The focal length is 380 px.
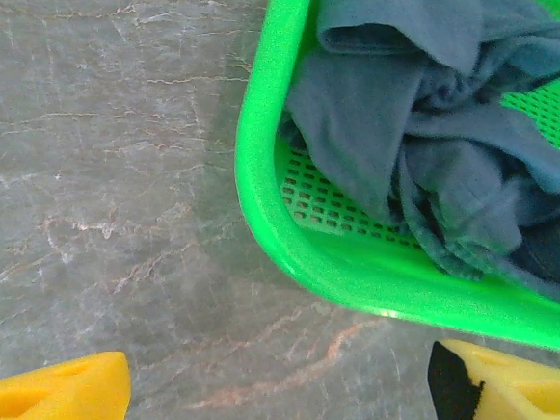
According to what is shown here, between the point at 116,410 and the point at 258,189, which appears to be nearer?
the point at 116,410

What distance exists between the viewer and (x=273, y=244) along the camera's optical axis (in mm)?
147

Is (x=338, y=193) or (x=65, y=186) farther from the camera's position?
(x=338, y=193)

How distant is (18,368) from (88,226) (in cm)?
8.2

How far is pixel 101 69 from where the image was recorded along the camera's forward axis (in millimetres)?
226

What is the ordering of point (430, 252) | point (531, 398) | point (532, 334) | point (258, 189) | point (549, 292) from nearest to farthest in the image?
point (531, 398), point (258, 189), point (532, 334), point (549, 292), point (430, 252)

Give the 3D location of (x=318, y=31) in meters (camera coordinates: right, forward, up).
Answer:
(0.019, 0.187, 0.088)

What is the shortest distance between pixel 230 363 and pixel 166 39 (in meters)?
0.208

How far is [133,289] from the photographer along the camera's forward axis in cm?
21.7

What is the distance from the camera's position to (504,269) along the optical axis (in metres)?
0.206

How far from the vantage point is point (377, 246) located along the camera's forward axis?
0.263m

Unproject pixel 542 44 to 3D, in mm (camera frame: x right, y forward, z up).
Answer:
(140, 206, 88)

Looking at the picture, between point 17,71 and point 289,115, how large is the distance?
15.6cm

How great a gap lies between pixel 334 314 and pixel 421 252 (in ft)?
0.252

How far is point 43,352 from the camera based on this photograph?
0.653ft

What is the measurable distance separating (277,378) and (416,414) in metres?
0.110

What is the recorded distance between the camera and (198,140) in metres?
0.239

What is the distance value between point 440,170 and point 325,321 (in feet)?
0.396

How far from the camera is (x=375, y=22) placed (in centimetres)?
17.7

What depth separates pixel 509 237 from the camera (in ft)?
0.644

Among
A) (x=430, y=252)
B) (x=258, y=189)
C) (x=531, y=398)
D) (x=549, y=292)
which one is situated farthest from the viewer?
(x=430, y=252)

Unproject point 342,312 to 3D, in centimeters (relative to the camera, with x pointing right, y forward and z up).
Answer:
(4.2, 25.7, -7.0)
